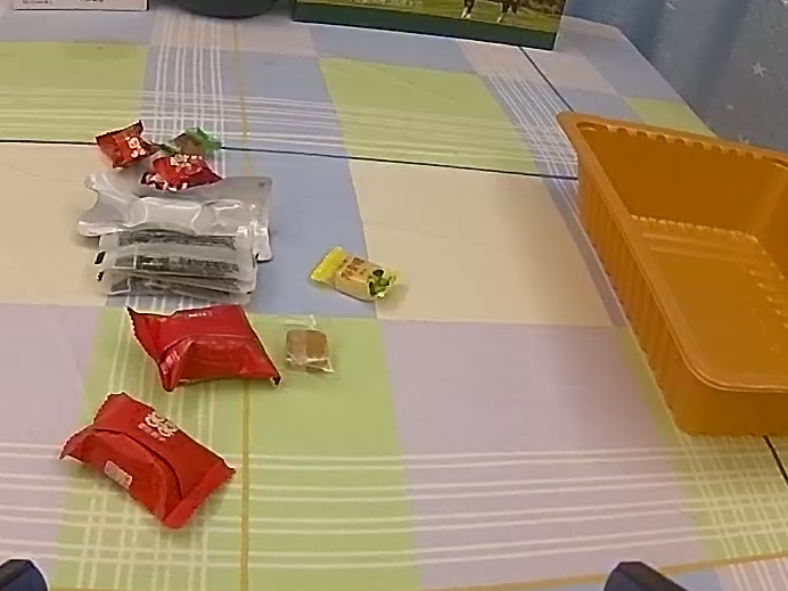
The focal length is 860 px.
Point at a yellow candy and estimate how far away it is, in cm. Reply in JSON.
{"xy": [355, 275], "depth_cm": 47.5}
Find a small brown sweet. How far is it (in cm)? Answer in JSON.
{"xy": [306, 349], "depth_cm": 42.6}
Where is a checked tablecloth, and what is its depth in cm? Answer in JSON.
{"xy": [464, 440], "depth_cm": 40.9}
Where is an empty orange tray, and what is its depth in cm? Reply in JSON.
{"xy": [760, 280], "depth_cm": 56.4}
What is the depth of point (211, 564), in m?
0.34
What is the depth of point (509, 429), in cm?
41.9
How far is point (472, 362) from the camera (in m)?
0.45
